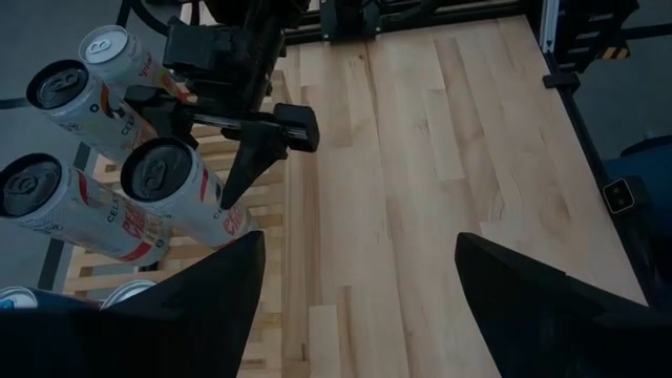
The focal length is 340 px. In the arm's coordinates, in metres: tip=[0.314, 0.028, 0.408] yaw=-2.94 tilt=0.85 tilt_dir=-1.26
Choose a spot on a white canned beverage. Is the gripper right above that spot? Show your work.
White canned beverage: at (59, 204)
Going straight down, the gripper lands at: (386, 345)
Error right in the image ≈ -0.225 m
Error up in the image ≈ 0.074 m
Image right, in the arm's axes = (cos(yaw), sin(yaw)) = (cos(-2.94), sin(-2.94)) = (-0.980, -0.200)
Image up, in the arm's axes = (-sin(yaw), cos(yaw)) = (0.200, -0.980)
Move = error right × image right + error up × image up = -0.225 × (-0.980, -0.200) + 0.074 × (0.200, -0.980) = (0.235, -0.028) m
Target = tip + move = (0.314, 0.028) + (0.235, -0.028) = (0.549, 0.000) m
Distance to move = √(0.235² + (-0.028)²) = 0.237 m
Lined up (within 0.02 m)? 0.237 ≥ 0.02, so no
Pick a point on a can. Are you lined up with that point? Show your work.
Can: at (68, 92)
Going straight down, the gripper lands at: (386, 345)
Error right in the image ≈ -0.255 m
Error up in the image ≈ 0.180 m
Image right, in the arm's axes = (cos(yaw), sin(yaw)) = (cos(-2.94), sin(-2.94)) = (-0.980, -0.200)
Image up, in the arm's axes = (-sin(yaw), cos(yaw)) = (0.200, -0.980)
Move = error right × image right + error up × image up = -0.255 × (-0.980, -0.200) + 0.180 × (0.200, -0.980) = (0.286, -0.125) m
Target = tip + move = (0.314, 0.028) + (0.286, -0.125) = (0.600, -0.097) m
Distance to move = √(0.286² + (-0.125)²) = 0.312 m
Lined up (within 0.02 m)? 0.312 ≥ 0.02, so no
